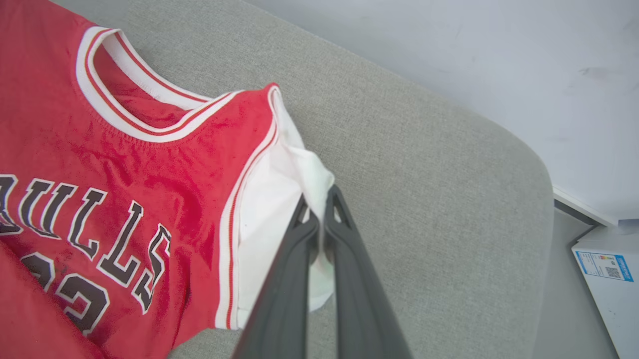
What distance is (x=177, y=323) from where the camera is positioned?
0.603ft

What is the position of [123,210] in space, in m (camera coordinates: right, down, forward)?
(-0.159, 0.028, 0.195)

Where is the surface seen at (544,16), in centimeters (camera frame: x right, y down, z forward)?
(30.5, -21.7, 30.7)

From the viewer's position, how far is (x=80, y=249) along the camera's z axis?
0.592 feet

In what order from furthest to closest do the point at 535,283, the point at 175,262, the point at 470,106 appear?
the point at 470,106 → the point at 535,283 → the point at 175,262

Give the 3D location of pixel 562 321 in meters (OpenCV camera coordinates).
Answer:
(0.686, 0.408, 0.635)

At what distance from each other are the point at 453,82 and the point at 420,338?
0.442 m

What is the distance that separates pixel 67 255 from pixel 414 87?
382mm

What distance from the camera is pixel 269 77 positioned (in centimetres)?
26.2

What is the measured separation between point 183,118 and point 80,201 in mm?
104

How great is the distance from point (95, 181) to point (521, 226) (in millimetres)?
436

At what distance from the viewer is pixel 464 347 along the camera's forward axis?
0.231 metres

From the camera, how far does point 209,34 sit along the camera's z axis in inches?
10.48

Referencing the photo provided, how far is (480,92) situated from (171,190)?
1.754 ft

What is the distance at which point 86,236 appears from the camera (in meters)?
0.182

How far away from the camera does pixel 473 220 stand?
0.265 meters

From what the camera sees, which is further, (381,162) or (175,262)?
(381,162)

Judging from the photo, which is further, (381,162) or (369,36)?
(369,36)

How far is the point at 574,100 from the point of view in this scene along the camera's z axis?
0.390 m

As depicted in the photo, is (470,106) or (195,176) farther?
(470,106)

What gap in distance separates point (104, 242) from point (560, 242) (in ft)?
3.418

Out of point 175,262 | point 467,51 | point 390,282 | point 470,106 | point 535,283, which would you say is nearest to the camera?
point 175,262

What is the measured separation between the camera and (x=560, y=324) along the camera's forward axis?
24.89 inches
